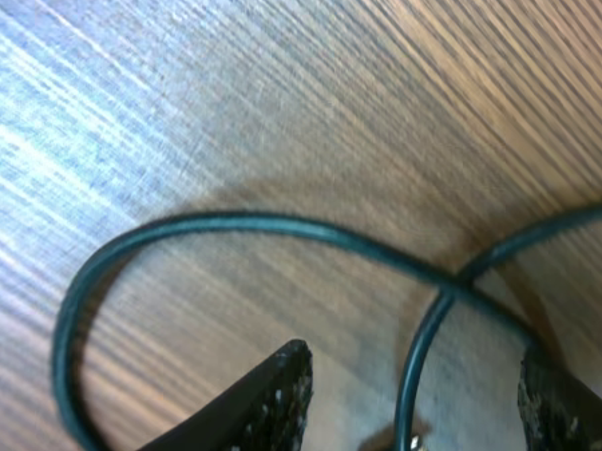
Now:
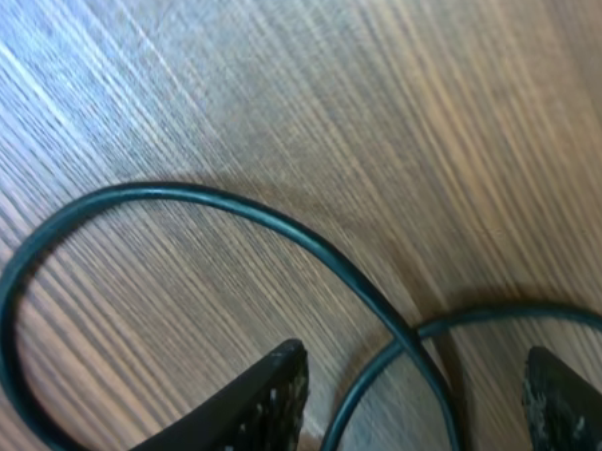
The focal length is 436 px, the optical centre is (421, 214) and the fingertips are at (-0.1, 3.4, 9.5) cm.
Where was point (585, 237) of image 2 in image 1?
out of view
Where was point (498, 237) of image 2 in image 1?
[515, 144]
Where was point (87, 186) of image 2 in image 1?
[106, 235]
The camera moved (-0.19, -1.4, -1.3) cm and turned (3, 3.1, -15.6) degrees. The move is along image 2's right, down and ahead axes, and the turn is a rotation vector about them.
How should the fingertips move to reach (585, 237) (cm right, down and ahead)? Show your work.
Match in image 1: out of view, so can't triangulate
Depth ≈ 14.2 cm
Right of the camera = (x − centre x) × depth ÷ focal length = (585 − 421) × 14.2 ÷ 436 = 5.3 cm
Down from the camera = (y − centre y) × depth ÷ focal length = (237 − 214) × 14.2 ÷ 436 = 0.7 cm
Offset = (right, down, depth) − fingertips = (5.3, 0.7, 14.2) − (-0.1, 3.4, 9.5) = (5.4, -2.7, 4.7) cm
Between the fingers? no
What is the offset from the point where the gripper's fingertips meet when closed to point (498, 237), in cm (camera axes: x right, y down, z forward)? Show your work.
Match in image 1: (515, 144)
Lens distortion: small
Without the rotation = (515, 144) rotated by (-3, -3.1, 15.6) degrees = (502, 192)
Shift in y = 192 − 237 = -45 px
Pixels from centre = 192 − 214 = -22 px
Depth = (focal length × move down − pixels from centre × move ahead) ÷ shift = (436 × (-1.4) − (-22) × (-1.3)) ÷ (-45) = (-610.4 − 28.6) ÷ (-45) = -639 ÷ (-45) = 14.2 cm
Right of the camera = (x − centre x) × depth ÷ focal length = (498 − 421) × 14.2 ÷ 436 = 2.5 cm
Down from the camera = (y − centre y) × depth ÷ focal length = (237 − 214) × 14.2 ÷ 436 = 0.7 cm
Offset = (right, down, depth) − fingertips = (2.5, 0.7, 14.2) − (-0.1, 3.4, 9.5) = (2.6, -2.7, 4.7) cm
Between the fingers? no
